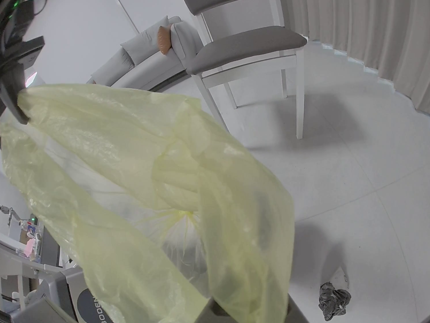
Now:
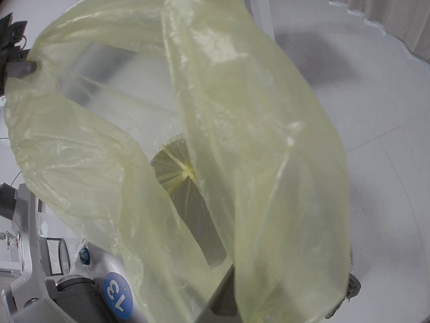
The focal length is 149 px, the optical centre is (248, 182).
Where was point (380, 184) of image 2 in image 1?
[374, 228]
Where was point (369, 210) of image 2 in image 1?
[364, 248]
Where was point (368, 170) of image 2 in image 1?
[365, 216]
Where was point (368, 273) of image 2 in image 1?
[361, 298]
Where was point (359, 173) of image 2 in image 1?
[358, 218]
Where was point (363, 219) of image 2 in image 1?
[359, 255]
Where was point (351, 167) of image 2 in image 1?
[352, 214]
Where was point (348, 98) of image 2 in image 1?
[355, 157]
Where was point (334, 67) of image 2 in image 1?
[346, 130]
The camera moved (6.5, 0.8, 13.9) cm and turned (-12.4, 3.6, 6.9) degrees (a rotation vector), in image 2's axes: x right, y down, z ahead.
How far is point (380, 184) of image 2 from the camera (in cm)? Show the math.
Match in image 1: (374, 228)
Lens distortion: too large to triangulate
Depth ≈ 34.6 cm
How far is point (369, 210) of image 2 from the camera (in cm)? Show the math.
Match in image 1: (364, 248)
Lens distortion: too large to triangulate
Depth ≈ 34.2 cm
